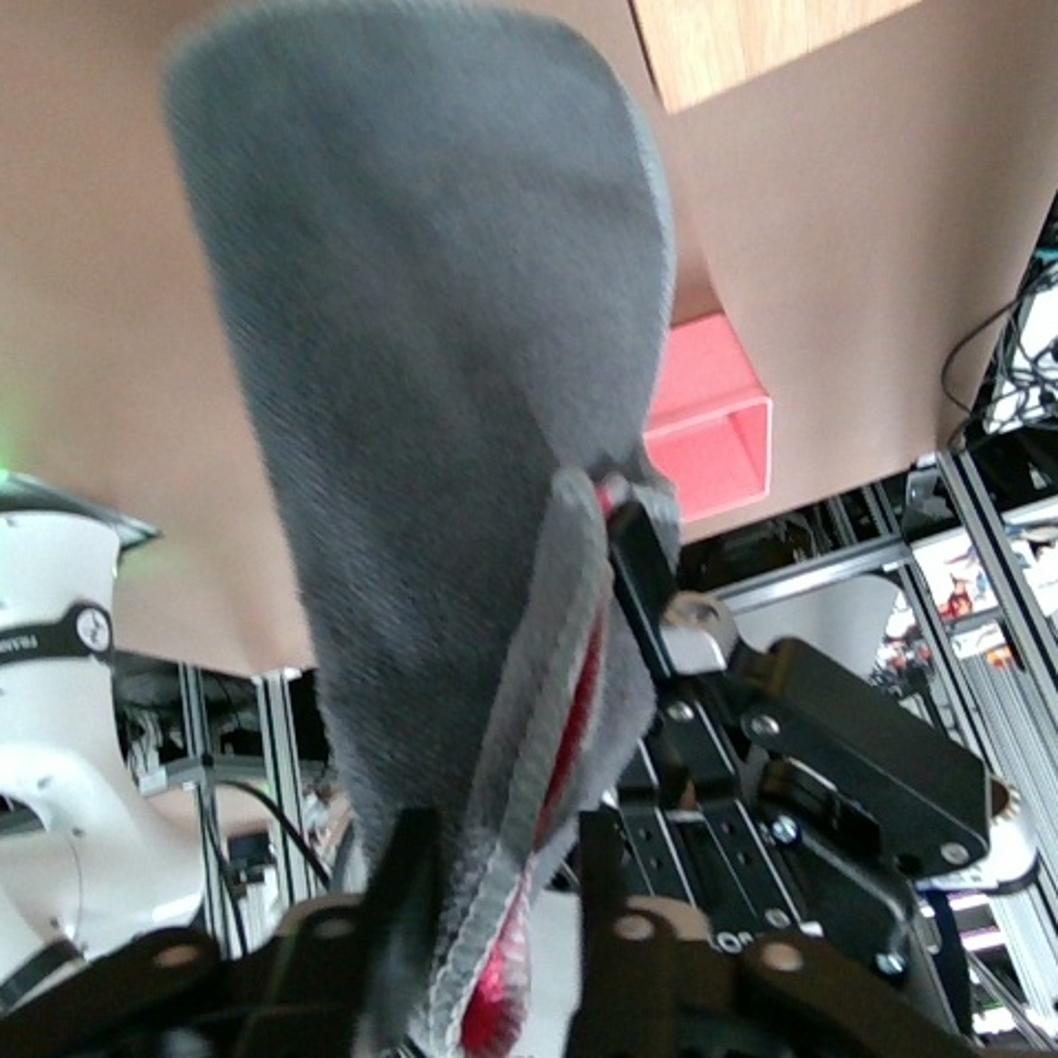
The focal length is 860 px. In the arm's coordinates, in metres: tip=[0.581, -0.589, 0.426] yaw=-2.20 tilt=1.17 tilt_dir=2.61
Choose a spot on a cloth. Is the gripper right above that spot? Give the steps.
Cloth: pixel (444, 441)
Going straight down, the gripper lands at: (479, 743)
Offset right in the picture ≈ 0.008 m (as if seen from straight overhead; perspective puts the point's pixel left of the landing spot)
Offset up in the picture ≈ 0.008 m
Picture right, in the arm's axes = (cos(yaw), sin(yaw)) = (cos(-2.20), sin(-2.20)) = (-0.589, -0.808)
Picture up, in the arm's axes = (-sin(yaw), cos(yaw)) = (0.808, -0.589)
Move = offset right × picture right + offset up × picture up = 0.008 × (-0.589, -0.808) + 0.008 × (0.808, -0.589) = (0.002, -0.011) m
Target = tip + move = (0.581, -0.589) + (0.002, -0.011) = (0.583, -0.600) m
Length of the move = √(0.002² + (-0.011)²) = 0.011 m
Lined up (within 0.02 m)? 0.011 < 0.02, so yes
